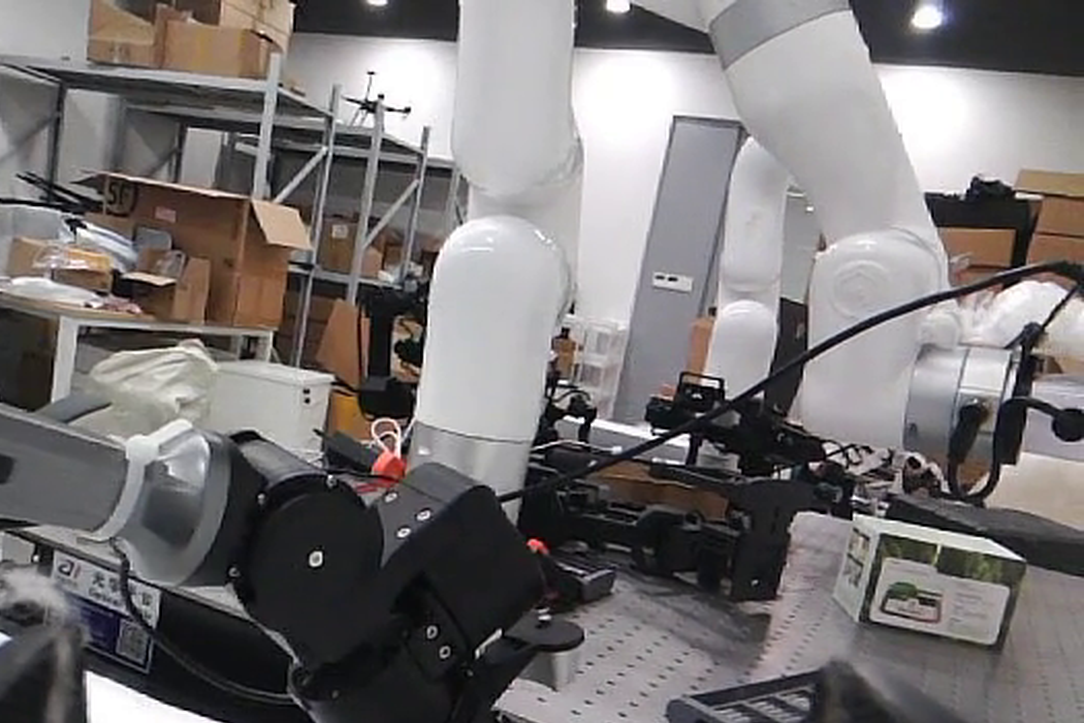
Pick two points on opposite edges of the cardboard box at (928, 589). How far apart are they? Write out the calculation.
True size: about 10.3 cm
Endpoints: (920, 631), (940, 532)
Size in pixels = sqrt((940 - 920)^2 + (631 - 532)^2) = 101 px
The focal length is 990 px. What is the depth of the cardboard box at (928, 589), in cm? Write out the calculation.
Depth = focal length * true size / size in pixels = 990 * 10.3 / 101 = 101.0 cm
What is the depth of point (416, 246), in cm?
529.1
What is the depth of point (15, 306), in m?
3.498
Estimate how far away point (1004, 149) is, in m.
4.853
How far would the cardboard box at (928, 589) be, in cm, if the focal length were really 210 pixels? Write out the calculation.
Depth = focal length * true size / size in pixels = 210 * 10.3 / 101 = 21.4 cm
